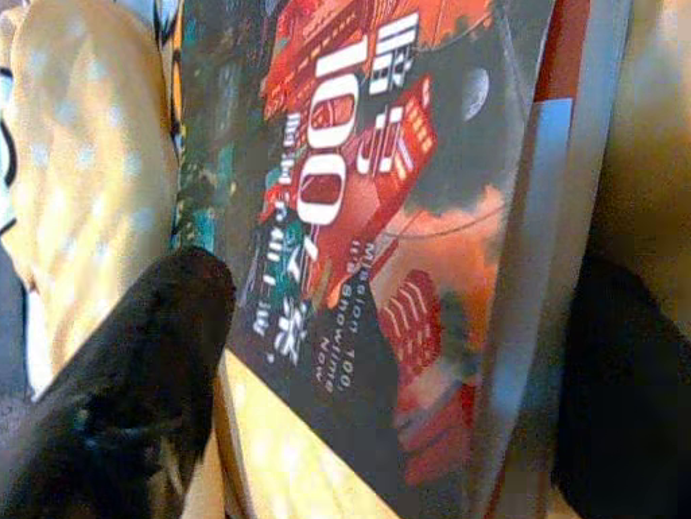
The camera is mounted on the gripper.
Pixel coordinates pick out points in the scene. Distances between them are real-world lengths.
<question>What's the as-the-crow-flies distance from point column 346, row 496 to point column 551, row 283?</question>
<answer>9 cm</answer>
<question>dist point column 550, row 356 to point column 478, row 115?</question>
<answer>4 cm</answer>
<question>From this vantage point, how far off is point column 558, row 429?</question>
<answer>8 cm</answer>
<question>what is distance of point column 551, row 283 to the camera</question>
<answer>8 cm</answer>
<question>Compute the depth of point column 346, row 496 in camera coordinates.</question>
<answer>14 cm</answer>
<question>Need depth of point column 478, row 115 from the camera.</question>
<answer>8 cm</answer>
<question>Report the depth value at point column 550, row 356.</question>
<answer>8 cm</answer>
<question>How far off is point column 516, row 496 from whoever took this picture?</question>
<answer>9 cm</answer>
